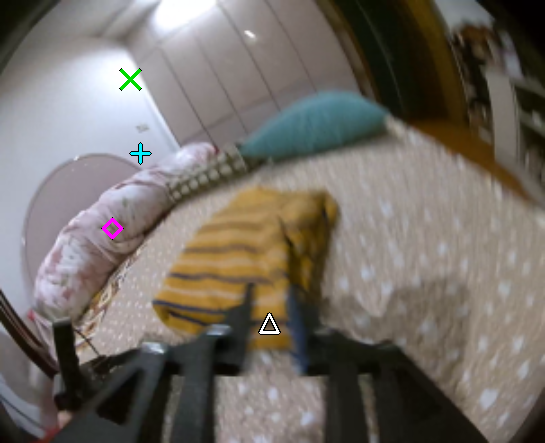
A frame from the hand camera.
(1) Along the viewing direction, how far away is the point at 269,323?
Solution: About 6.6 in
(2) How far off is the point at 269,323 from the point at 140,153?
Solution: About 88.4 in
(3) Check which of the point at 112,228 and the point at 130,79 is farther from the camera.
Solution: The point at 130,79
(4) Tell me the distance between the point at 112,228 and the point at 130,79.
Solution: About 92.8 in
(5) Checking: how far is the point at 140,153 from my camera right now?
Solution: About 68.4 in
